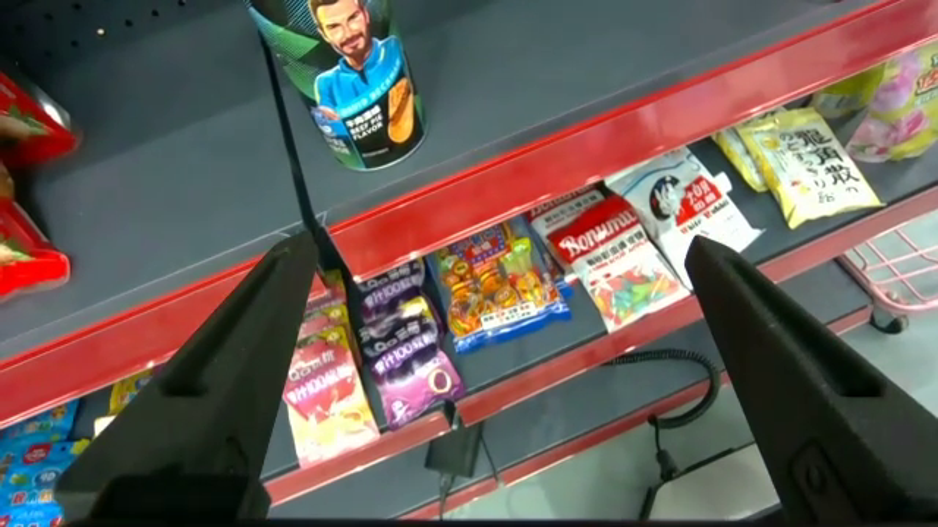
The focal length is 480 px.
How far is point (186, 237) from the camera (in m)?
0.293
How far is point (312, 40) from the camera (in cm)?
22.1
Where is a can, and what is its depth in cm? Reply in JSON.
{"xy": [330, 37], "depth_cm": 22.1}
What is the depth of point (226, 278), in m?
0.276
